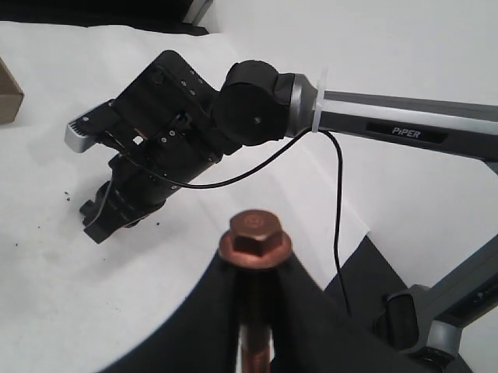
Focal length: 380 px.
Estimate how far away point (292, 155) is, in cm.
85.0
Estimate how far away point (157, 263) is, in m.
0.48
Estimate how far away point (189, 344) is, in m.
0.07
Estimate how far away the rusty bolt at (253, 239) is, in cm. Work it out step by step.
Actual size ~ 1.9 cm
Opposite edges: (223, 235), (291, 244)
Size in pixels = sqrt((291 - 223)**2 + (244 - 235)**2) = 69 px
Distance from the camera = focal length * actual size / size in pixels = 380 * 1.9 / 69 = 10.5 cm
